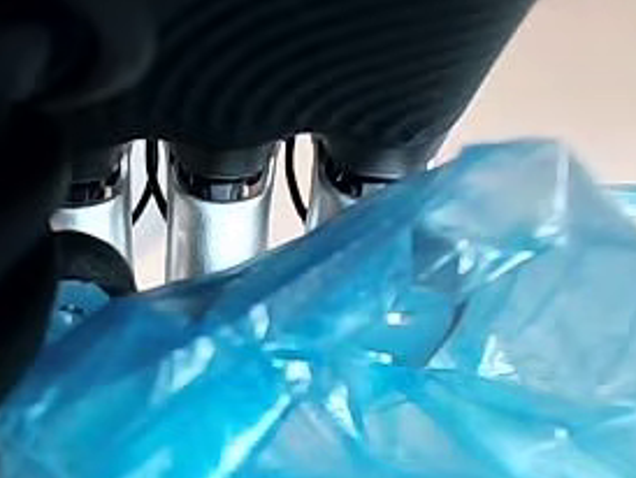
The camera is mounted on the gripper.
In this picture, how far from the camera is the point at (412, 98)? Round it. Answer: Roughly 9 cm
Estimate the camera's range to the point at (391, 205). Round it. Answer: Roughly 12 cm
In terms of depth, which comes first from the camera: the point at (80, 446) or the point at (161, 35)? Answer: The point at (161, 35)
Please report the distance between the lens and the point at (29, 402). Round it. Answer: Roughly 9 cm
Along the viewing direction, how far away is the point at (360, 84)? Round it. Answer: Roughly 9 cm
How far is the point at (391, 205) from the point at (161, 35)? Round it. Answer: Roughly 6 cm
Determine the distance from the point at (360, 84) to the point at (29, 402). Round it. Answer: Roughly 6 cm
